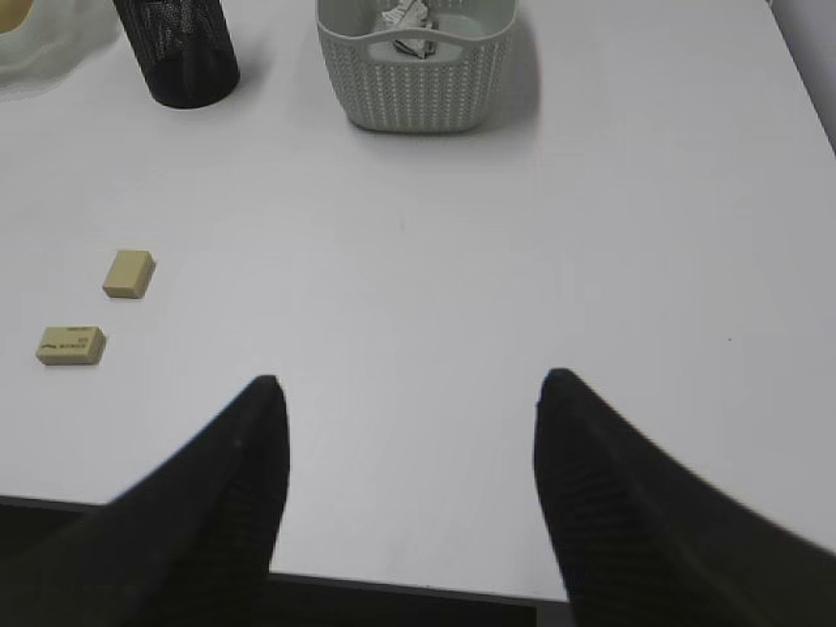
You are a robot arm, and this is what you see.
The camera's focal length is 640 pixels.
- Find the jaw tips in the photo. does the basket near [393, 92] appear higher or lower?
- Higher.
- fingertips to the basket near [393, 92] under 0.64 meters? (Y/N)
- Y.
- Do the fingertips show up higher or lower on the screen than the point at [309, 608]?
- Higher.
